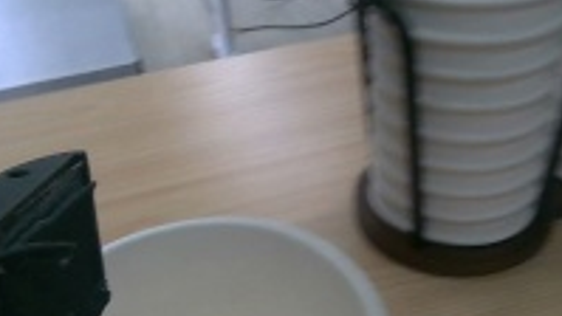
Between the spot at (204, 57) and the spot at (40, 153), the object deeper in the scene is the spot at (204, 57).
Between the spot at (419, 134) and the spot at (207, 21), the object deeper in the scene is the spot at (207, 21).
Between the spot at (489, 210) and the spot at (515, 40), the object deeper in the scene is the spot at (489, 210).
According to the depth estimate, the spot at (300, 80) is 18.5 inches from the camera.
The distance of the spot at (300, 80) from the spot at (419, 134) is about 8.7 inches.
